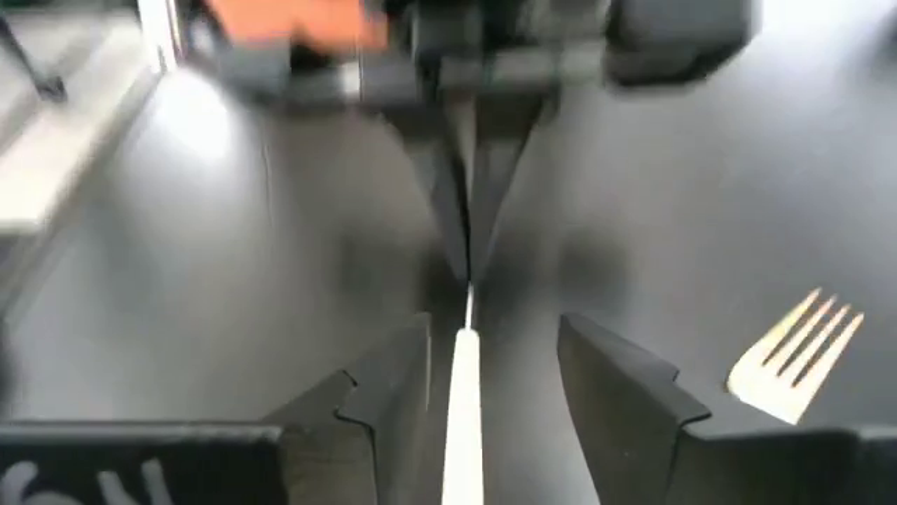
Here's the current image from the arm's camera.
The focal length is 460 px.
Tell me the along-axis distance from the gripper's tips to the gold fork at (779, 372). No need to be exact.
5 cm or so.

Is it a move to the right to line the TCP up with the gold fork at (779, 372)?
Yes

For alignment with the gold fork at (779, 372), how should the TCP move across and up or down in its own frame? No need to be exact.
Shift 11 cm right and 5 cm down.

